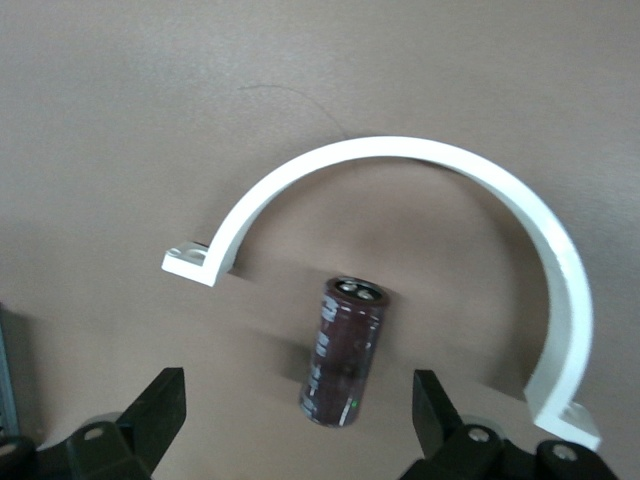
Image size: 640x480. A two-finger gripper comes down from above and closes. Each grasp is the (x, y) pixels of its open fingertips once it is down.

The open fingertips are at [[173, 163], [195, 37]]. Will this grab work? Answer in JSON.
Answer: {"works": false, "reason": "misses"}

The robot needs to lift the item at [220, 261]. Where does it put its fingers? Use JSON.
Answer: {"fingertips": [[439, 196], [473, 124]]}

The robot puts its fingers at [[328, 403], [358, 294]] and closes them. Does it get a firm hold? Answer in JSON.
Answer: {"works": false, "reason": "finger_hits_object"}

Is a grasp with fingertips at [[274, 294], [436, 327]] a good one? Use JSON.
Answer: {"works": true}

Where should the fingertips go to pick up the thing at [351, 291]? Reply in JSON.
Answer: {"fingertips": [[294, 333], [396, 359]]}

